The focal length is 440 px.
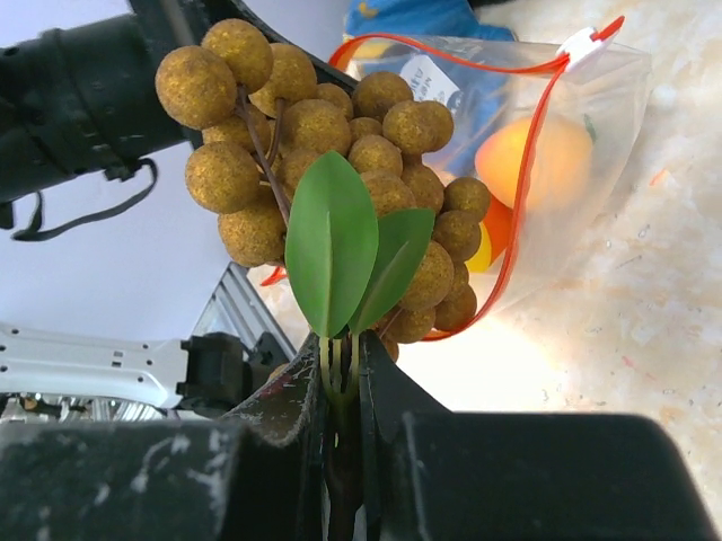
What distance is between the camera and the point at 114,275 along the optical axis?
0.702m

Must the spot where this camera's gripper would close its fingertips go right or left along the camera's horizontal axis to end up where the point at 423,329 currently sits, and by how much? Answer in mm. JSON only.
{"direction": "right", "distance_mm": 27}

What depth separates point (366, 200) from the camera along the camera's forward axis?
119 mm

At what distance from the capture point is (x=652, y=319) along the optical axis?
1.005 feet

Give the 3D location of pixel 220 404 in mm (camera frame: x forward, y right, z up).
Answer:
(466, -149, -138)

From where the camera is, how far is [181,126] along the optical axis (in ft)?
0.639

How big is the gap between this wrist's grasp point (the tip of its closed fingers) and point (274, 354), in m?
0.477

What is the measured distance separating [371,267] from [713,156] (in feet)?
1.057

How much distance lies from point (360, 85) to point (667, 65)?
30.7 cm

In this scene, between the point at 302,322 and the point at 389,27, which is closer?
the point at 389,27

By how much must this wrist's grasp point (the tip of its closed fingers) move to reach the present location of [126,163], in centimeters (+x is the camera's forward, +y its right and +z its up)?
(5.3, -10.4, 7.1)

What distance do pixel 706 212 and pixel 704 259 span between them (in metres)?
0.034

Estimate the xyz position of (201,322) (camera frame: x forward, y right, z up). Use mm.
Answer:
(809, -293, -89)

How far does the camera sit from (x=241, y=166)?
0.453 feet

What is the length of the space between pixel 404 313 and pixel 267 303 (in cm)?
53.5

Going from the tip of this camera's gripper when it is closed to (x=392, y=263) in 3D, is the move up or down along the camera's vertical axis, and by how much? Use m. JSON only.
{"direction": "up", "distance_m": 0.023}

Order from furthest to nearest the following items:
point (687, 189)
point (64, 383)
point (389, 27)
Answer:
point (389, 27) → point (64, 383) → point (687, 189)

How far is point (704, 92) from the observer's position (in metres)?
0.324

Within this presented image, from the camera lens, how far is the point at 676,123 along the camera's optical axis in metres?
0.333

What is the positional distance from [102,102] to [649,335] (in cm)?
35.1

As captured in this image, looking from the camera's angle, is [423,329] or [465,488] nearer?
[465,488]

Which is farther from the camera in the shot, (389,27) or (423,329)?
(389,27)

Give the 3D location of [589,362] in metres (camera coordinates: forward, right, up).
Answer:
(0.328, 0.171, -0.066)

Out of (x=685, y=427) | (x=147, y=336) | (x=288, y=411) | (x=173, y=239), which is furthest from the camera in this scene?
(x=147, y=336)

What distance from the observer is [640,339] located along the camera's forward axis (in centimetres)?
30.9

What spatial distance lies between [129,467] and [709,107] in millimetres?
418

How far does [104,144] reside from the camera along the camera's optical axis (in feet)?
0.616
